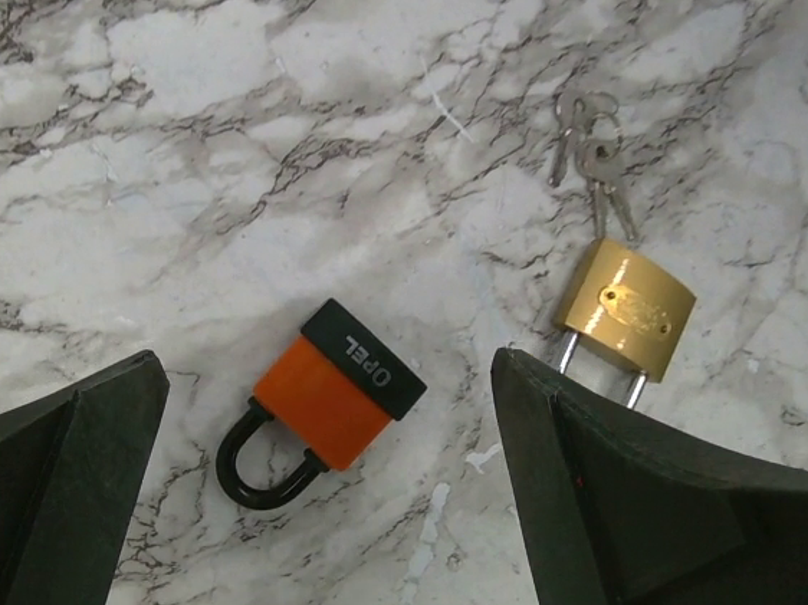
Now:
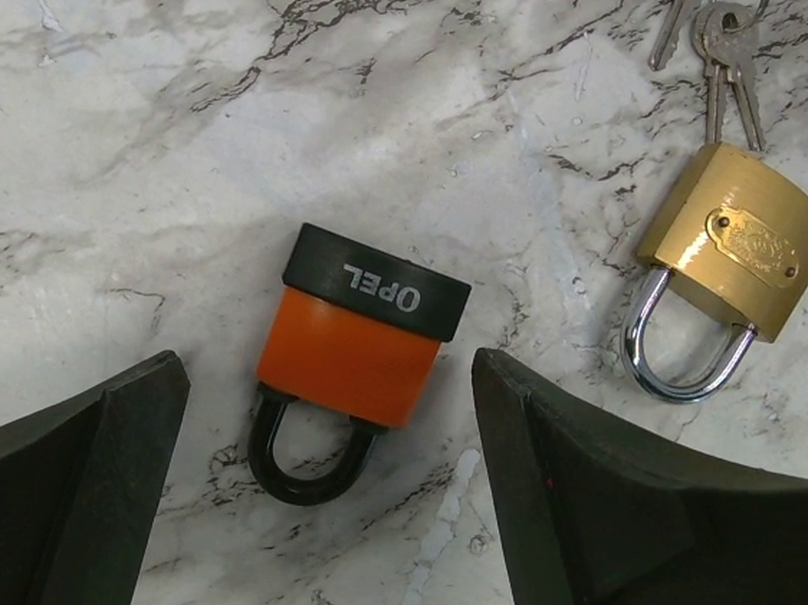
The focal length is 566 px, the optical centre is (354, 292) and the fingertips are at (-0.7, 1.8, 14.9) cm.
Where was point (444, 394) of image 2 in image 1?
[419, 438]
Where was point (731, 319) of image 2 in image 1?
[629, 367]
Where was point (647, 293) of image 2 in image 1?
[563, 352]
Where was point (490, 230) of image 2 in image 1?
[444, 310]
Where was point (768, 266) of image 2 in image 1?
[647, 326]
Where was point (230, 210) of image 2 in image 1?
[247, 306]
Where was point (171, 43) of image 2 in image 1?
[201, 186]
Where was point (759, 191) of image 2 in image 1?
[635, 272]
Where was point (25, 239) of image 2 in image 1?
[92, 336]
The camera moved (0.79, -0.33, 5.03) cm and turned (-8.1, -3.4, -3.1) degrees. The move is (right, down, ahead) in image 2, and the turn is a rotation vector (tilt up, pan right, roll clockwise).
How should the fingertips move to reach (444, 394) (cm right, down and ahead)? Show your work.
Same point in image 1: (419, 438)
Lens distortion: small
With the camera's turn undone = (419, 438) rotated by (8.1, 3.4, 3.1) degrees = (445, 360)
Parallax in y = 360 - 394 = -34 px
Pixels from centre = 360 - 292 = 68 px
Depth = (focal length * move down - pixels from centre * move ahead) / parallax = (566 * (-0.33) - 68 * 5.03) / (-34) = (-186.78 - 342.04) / (-34) = -528.82 / (-34) = 15.6 cm
Right of the camera = (x - centre x) * depth / focal length = (444 - 354) * 15.6 / 566 = 2.5 cm
Down from the camera = (y - centre y) * depth / focal length = (394 - 292) * 15.6 / 566 = 2.8 cm
From the fingertips = (right, down, depth) - fingertips = (2.5, 2.8, 15.6) - (-0.7, 1.8, 14.9) = (3.2, 1.0, 0.7) cm
Is that point where the fingertips would close? maybe
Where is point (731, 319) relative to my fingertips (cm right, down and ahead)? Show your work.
Same point in image 1: (629, 367)
Lens distortion: small
With the camera's turn undone = (629, 367) rotated by (8.1, 3.4, 3.1) degrees = (666, 304)
Parallax in x = 666 - 731 = -65 px
Pixels from centre = 666 - 354 = 312 px
Depth = (focal length * move right - pixels from centre * move ahead) / parallax = (566 * 0.79 - 312 * 5.03) / (-65) = (447.14 - 1569.36) / (-65) = -1122.22 / (-65) = 17.3 cm
Right of the camera = (x - centre x) * depth / focal length = (731 - 354) * 17.3 / 566 = 11.5 cm
Down from the camera = (y - centre y) * depth / focal length = (319 - 292) * 17.3 / 566 = 0.8 cm
From the fingertips = (right, down, depth) - fingertips = (11.5, 0.8, 17.3) - (-0.7, 1.8, 14.9) = (12.2, -1.0, 2.4) cm
Is that point where the fingertips would close? no
